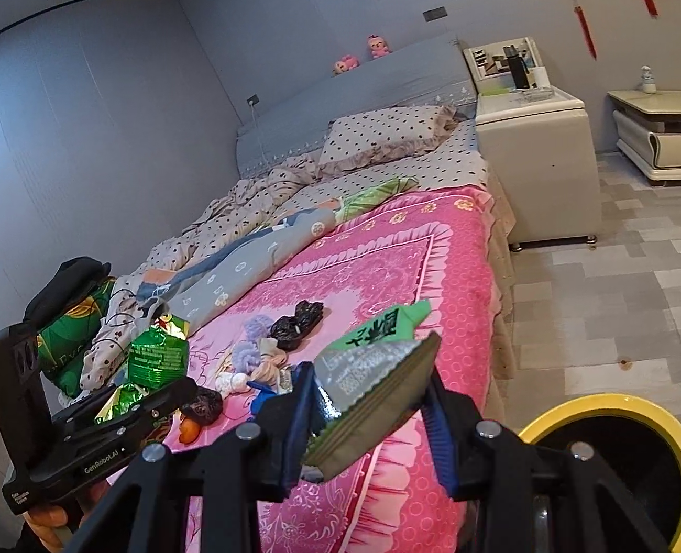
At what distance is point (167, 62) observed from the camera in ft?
6.638

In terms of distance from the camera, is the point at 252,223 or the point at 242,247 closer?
the point at 242,247

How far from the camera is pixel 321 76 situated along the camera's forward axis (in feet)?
7.201

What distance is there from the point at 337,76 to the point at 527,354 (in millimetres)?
2165

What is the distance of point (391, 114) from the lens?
1.676m

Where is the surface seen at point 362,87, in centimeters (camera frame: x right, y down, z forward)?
(12.7, -128.4, 191.0)

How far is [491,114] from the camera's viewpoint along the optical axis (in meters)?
1.008

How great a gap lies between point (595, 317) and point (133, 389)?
1.162 m

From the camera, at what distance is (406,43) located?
1791 millimetres

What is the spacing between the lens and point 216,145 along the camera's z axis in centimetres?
249.1

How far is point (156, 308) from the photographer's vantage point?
0.938m

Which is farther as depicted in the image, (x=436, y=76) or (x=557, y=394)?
(x=436, y=76)

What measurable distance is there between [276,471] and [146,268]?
5.725ft

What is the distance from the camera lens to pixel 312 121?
7.072 ft

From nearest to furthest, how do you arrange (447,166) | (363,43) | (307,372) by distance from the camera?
(307,372) → (447,166) → (363,43)

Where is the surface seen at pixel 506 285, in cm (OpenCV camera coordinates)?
(46.8, 2.1, 82.6)

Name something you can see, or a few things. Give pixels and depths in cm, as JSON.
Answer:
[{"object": "foil snack packet", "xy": [374, 379], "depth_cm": 9.6}]

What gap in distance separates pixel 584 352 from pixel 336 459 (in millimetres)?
984
